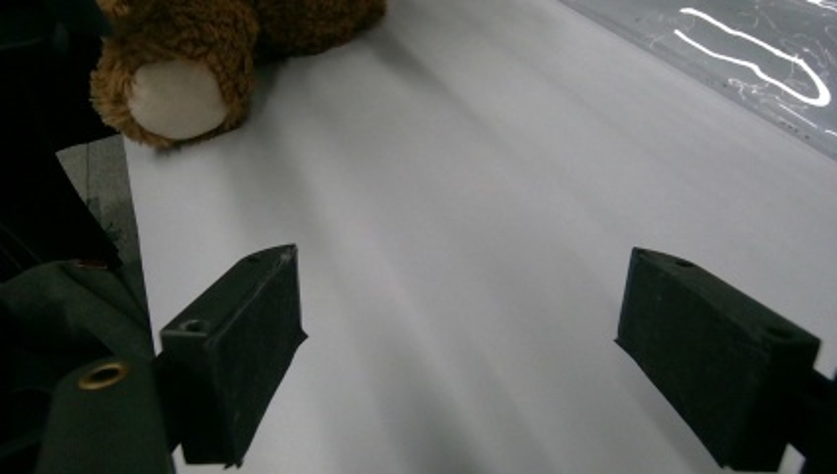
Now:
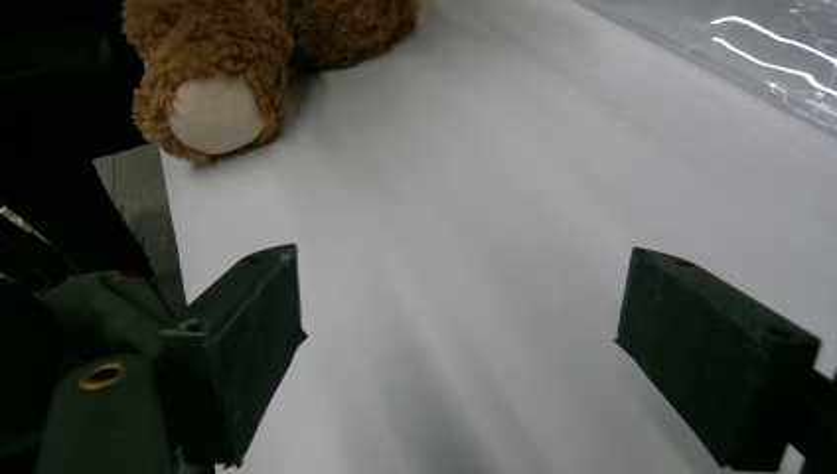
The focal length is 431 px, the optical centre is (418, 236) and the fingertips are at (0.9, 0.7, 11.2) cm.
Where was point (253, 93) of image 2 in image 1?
[215, 78]
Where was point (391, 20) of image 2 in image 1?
[359, 7]
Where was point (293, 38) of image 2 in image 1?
[257, 23]
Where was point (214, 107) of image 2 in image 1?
[174, 91]
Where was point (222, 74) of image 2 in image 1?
[182, 57]
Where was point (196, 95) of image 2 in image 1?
[155, 79]
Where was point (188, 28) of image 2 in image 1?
[145, 10]
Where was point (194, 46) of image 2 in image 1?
[152, 28]
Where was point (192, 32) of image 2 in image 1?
[150, 14]
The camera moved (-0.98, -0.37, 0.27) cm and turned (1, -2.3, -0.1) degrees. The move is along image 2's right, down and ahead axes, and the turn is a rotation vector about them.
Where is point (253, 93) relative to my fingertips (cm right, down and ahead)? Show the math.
Same point in image 1: (215, 78)
Lens distortion: small
Without the rotation = (215, 78) rotated by (-1, 2.3, 0.1) degrees = (237, 89)
Shift in x = 237 - 253 = -16 px
Pixels from centre = 237 - 418 = -181 px
Depth = (focal length · move right - pixels from centre · move ahead) / shift = (431 · (-0.98) - (-181) · 0.27) / (-16) = (-422.38 - (-48.87)) / (-16) = -373.51 / (-16) = 23.3 cm
Right of the camera = (x - centre x) · depth / focal length = (253 - 418) · 23.3 / 431 = -8.9 cm
Down from the camera = (y - centre y) · depth / focal length = (93 - 236) · 23.3 / 431 = -7.7 cm
From the fingertips = (right, down, depth) - fingertips = (-8.9, -7.7, 23.3) - (0.9, 0.7, 11.2) = (-9.8, -8.4, 12.1) cm
Between the fingers? no
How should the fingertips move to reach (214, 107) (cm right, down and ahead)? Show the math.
Same point in image 1: (174, 91)
Lens distortion: small
Without the rotation = (174, 91) rotated by (-1, 2.3, 0.1) degrees = (198, 102)
Shift in x = 198 - 214 = -16 px
Pixels from centre = 198 - 418 = -220 px
Depth = (focal length · move right - pixels from centre · move ahead) / shift = (431 · (-0.98) - (-220) · 0.27) / (-16) = (-422.38 - (-59.4)) / (-16) = -362.98 / (-16) = 22.7 cm
Right of the camera = (x - centre x) · depth / focal length = (214 - 418) · 22.7 / 431 = -10.7 cm
Down from the camera = (y - centre y) · depth / focal length = (107 - 236) · 22.7 / 431 = -6.8 cm
From the fingertips = (right, down, depth) - fingertips = (-10.7, -6.8, 22.7) - (0.9, 0.7, 11.2) = (-11.6, -7.5, 11.5) cm
Between the fingers? no
